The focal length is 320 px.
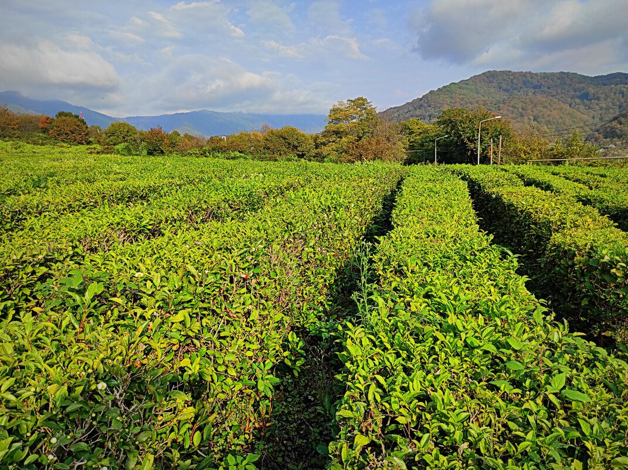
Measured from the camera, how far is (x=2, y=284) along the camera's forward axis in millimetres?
2523

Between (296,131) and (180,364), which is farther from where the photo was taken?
(296,131)

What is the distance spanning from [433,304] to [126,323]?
211 centimetres

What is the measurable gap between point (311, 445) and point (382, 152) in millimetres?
33251

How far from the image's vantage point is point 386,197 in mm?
10805

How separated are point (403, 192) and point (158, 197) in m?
5.80

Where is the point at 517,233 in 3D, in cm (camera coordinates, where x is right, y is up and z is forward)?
(454, 4, 707)

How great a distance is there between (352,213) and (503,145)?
51480 millimetres

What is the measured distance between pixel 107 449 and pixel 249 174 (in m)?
11.5

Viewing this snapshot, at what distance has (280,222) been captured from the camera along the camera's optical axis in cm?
445

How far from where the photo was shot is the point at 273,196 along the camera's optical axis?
8.21 meters

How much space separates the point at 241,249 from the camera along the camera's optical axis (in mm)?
3115

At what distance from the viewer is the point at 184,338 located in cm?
217

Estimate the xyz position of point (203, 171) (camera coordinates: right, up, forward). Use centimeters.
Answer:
(-495, 286, 1416)

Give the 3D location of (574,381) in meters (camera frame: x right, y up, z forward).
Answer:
(1.32, -0.74, 1.61)

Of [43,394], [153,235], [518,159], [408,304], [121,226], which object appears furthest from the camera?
[518,159]

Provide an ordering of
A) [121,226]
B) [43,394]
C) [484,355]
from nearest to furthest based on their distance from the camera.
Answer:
[43,394]
[484,355]
[121,226]

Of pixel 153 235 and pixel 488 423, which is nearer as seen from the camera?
pixel 488 423

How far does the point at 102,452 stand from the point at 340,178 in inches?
392

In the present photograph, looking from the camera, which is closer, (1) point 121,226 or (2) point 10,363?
(2) point 10,363

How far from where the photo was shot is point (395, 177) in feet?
48.5

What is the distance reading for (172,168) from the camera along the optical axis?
1487 centimetres

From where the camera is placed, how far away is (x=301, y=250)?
4199 millimetres
